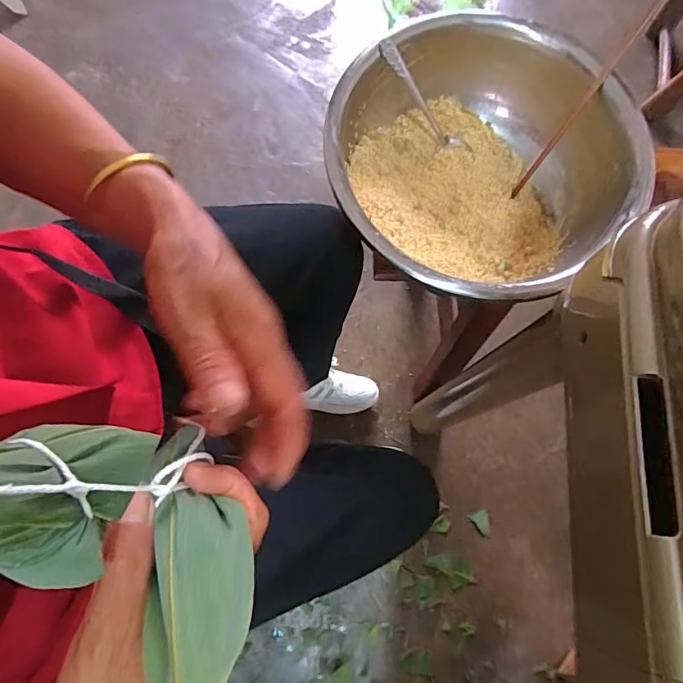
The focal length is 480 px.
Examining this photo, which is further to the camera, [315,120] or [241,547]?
[315,120]

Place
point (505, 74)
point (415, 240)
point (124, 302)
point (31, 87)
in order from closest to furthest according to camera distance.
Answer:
point (31, 87) < point (124, 302) < point (415, 240) < point (505, 74)

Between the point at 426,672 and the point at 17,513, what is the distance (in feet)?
2.98

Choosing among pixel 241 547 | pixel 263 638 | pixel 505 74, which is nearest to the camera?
pixel 241 547

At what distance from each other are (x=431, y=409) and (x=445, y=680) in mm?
472

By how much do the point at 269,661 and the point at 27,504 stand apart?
862mm

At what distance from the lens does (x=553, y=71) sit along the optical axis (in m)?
0.55

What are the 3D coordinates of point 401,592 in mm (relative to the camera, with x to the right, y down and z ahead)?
(109, 461, 889)

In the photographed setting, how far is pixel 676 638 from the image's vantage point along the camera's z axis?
247 millimetres

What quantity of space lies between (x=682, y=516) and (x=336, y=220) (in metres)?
0.43

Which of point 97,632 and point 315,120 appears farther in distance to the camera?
point 315,120

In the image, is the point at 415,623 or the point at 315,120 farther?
the point at 315,120

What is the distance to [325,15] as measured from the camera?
1.36 metres

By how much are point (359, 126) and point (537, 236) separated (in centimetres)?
24.4

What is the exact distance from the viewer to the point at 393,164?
574mm

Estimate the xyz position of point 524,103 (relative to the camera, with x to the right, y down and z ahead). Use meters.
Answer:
(0.223, -0.292, 0.584)

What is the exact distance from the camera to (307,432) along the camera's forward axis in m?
0.24

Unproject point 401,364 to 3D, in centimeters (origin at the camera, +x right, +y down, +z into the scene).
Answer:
(12.7, 4.6, 102.2)

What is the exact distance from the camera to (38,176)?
278 millimetres

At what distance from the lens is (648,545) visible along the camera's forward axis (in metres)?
0.27

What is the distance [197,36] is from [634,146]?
1.30m

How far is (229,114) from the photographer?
1236 millimetres

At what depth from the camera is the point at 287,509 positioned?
1.355ft
